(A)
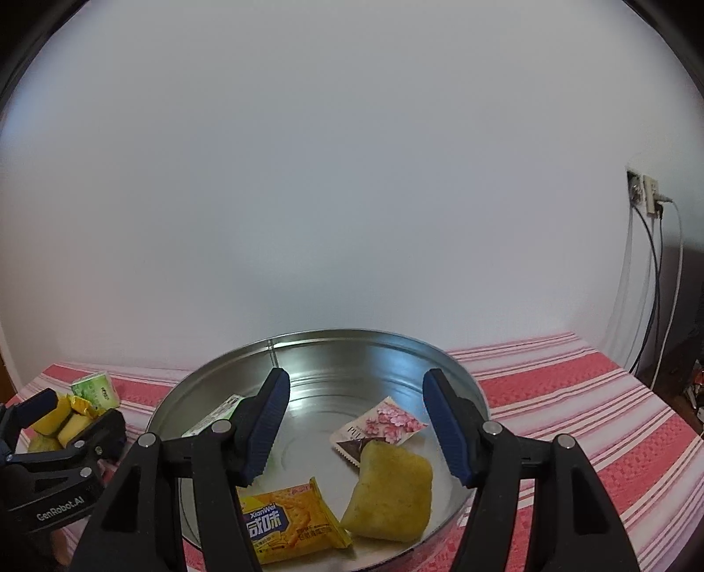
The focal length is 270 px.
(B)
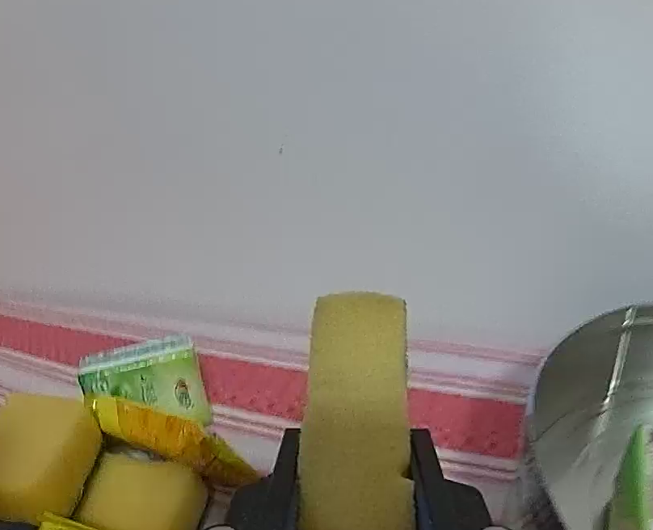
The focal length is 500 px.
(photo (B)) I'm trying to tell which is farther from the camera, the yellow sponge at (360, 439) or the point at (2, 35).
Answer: the point at (2, 35)
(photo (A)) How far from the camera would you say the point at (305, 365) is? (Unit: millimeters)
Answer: approximately 285 millimetres
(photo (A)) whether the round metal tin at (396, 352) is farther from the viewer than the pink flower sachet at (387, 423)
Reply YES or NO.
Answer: YES
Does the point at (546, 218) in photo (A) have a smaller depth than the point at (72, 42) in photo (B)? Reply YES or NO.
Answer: YES
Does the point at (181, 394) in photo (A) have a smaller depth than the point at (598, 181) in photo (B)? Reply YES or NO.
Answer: YES
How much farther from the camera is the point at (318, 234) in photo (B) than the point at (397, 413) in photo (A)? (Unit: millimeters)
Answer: 139 millimetres
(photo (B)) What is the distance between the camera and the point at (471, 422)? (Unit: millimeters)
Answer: approximately 258 millimetres
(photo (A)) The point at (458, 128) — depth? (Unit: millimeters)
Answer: approximately 263 millimetres
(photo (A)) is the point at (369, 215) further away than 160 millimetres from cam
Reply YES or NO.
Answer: YES
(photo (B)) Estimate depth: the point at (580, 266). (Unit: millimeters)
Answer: approximately 309 millimetres
